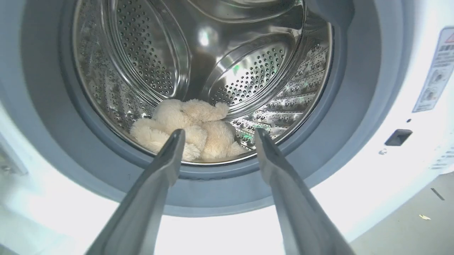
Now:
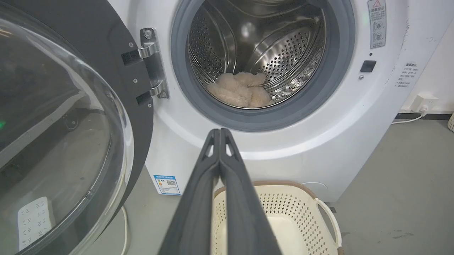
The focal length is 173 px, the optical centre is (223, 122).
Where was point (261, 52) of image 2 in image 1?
[225, 68]
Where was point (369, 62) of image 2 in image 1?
[401, 131]
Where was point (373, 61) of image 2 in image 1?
[408, 131]
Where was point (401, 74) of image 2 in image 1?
[443, 155]
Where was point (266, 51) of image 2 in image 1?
[231, 67]
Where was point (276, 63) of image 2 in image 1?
[242, 83]
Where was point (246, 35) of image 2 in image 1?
[205, 44]
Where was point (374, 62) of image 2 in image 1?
[408, 132]
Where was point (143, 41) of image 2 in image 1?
out of view
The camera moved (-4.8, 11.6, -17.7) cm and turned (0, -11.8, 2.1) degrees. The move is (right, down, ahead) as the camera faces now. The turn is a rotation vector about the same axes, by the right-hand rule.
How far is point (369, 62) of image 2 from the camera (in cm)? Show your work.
Match in image 1: (401, 131)
Lens distortion: too large to triangulate
Depth by eye ≈ 31.0 cm
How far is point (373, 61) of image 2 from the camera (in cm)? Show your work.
Match in image 1: (408, 131)
Lens distortion: too large to triangulate
Depth by eye ≈ 30.8 cm
